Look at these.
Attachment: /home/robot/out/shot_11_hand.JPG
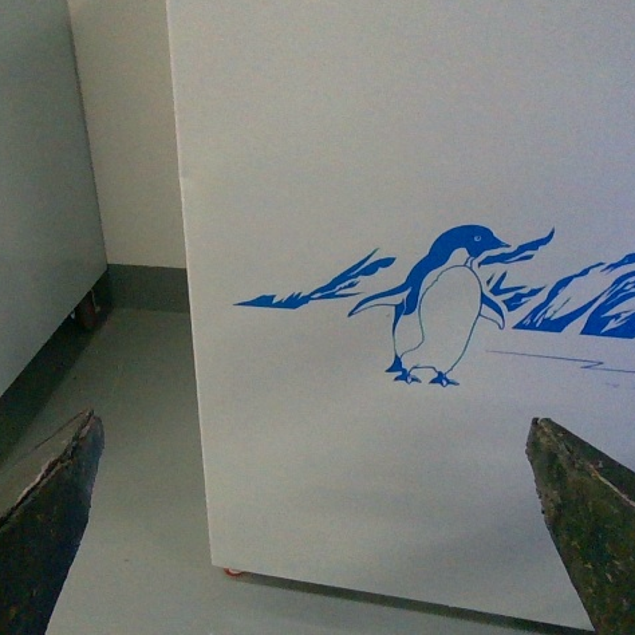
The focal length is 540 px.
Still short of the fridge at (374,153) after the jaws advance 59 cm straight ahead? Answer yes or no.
No

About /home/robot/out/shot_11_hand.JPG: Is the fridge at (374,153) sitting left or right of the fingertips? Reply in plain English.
Easy: right.

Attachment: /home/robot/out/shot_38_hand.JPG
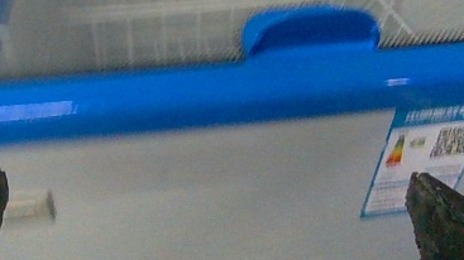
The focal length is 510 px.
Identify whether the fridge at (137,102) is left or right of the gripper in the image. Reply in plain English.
Pretty sure it's left.

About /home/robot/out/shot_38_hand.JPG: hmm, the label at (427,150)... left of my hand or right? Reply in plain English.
Right, judging by the image.

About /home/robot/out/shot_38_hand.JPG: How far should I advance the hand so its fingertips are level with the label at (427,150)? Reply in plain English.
About 17.4 cm.

